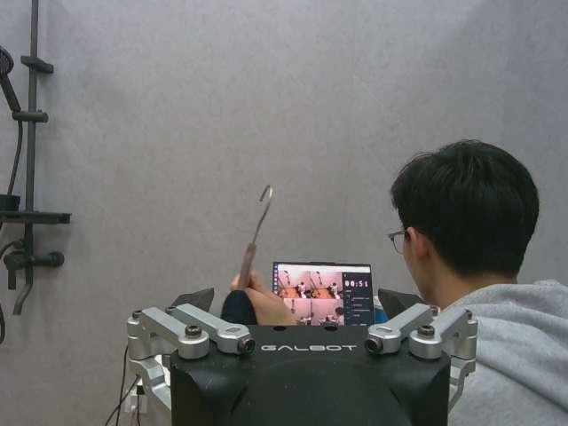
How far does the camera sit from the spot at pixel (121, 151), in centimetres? approx. 121.1 centimetres
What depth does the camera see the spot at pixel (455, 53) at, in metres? approx. 1.305 metres
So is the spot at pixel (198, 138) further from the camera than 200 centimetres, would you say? nope
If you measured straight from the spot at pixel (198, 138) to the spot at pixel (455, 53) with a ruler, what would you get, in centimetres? approx. 113.8 centimetres
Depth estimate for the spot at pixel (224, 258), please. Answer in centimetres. approx. 123.9 centimetres
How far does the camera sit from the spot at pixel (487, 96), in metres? approx. 1.316 metres
